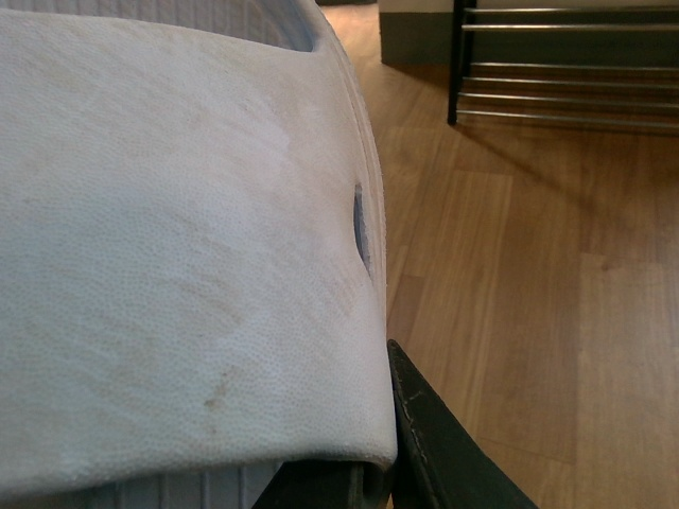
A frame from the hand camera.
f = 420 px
Input: Which one is more distant from the lens: pixel (586,474) or pixel (530,321)? Reply in plain English.
Output: Pixel (530,321) is the farther one.
Input: camera to pixel (330,413) distance pls
Round it. Reply in plain English.
Output: Estimated at 6 centimetres.
Input: What's the range from the camera to pixel (396,445)? Round it. Reply in plain English.
Output: The camera is 7 centimetres from pixel (396,445).
Input: From this vantage point, how far off is pixel (445,211)? Round it. Reply in plain English.
Output: Depth: 69 centimetres.
